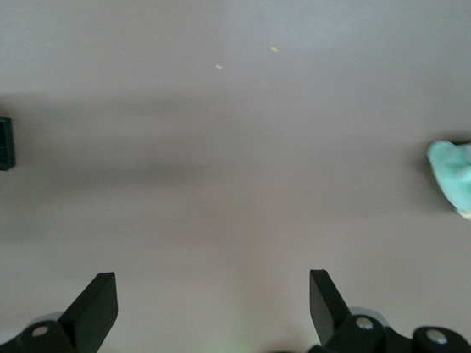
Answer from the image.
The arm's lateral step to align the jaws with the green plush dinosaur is 0.322 m right.
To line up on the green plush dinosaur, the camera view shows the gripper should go up.
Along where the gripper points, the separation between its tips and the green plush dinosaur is 0.265 m.
